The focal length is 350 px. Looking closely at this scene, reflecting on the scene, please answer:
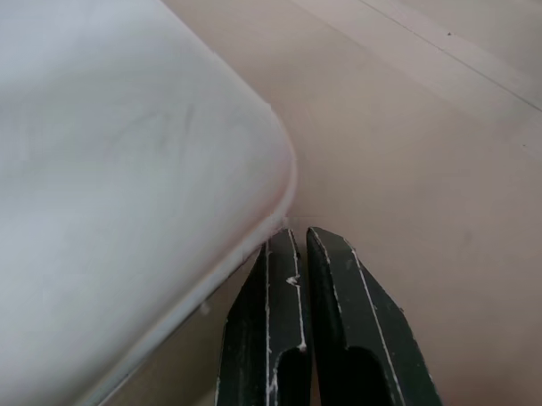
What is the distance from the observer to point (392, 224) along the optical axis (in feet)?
0.349

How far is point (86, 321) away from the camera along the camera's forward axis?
0.205 feet

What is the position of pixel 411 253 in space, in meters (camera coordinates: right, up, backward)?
(0.041, -0.015, -0.103)

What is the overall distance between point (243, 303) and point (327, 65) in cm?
11.6

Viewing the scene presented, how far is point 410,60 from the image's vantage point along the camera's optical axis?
155 mm

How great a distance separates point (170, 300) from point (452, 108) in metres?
0.128

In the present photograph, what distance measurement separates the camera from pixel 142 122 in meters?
0.085

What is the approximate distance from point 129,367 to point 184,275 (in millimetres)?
19

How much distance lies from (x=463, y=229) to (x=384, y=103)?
0.187ft

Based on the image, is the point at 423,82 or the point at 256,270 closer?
the point at 256,270

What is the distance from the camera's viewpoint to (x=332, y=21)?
0.554 ft

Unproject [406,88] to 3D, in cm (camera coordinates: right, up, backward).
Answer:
(5.5, 4.7, -14.3)

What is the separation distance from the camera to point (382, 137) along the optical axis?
5.00 inches

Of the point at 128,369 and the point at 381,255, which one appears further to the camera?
the point at 381,255

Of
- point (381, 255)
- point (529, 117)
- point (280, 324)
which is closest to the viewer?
point (280, 324)

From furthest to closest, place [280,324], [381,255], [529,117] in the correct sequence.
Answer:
[529,117] > [381,255] > [280,324]

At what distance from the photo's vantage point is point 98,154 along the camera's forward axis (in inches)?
3.15

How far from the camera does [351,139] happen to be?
123mm

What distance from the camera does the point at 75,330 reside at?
6.2 cm

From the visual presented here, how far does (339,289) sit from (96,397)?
1.87 inches

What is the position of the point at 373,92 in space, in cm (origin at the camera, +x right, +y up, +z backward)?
(4.1, 4.4, -14.1)

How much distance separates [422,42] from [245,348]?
16.5cm

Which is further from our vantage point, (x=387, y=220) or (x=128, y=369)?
(x=387, y=220)
